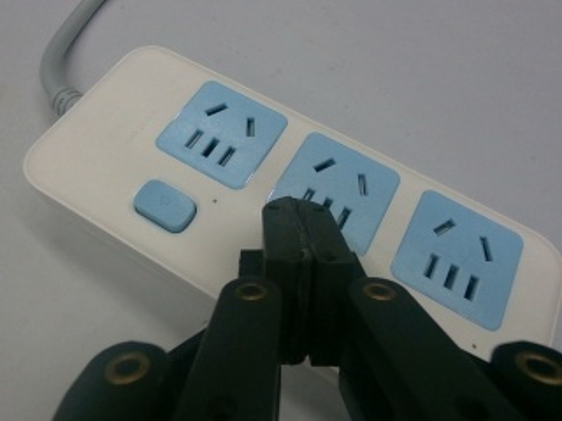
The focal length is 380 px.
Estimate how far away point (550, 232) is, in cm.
15.5
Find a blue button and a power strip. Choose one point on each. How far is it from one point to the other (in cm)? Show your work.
Blue button: pixel (162, 204), depth ≈ 11.5 cm
Power strip: pixel (176, 149), depth ≈ 12.5 cm
Difference in the image plane ≈ 1.8 cm
Depth difference = 12.5 − 11.5 = 1.0 cm
Distance = √(difference in the image plane² + depth difference²) = √(1.8² + 1.0²) = 2.1 cm
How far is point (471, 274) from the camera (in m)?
0.113
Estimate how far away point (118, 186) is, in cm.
11.9
